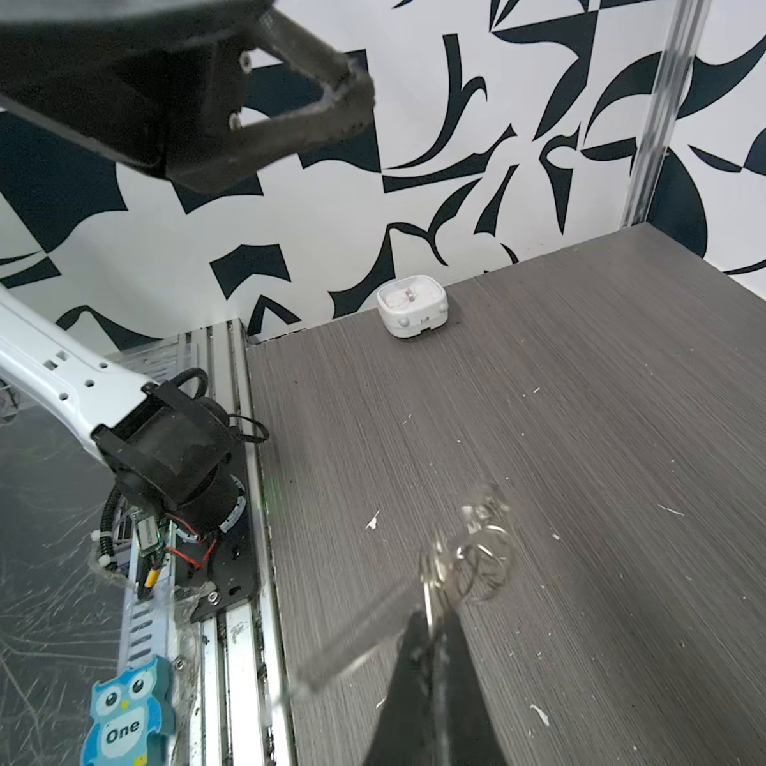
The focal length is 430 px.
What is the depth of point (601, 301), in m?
0.63
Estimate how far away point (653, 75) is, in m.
0.67
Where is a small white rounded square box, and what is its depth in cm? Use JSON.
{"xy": [412, 307], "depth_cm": 58.8}
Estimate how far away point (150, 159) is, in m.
0.15
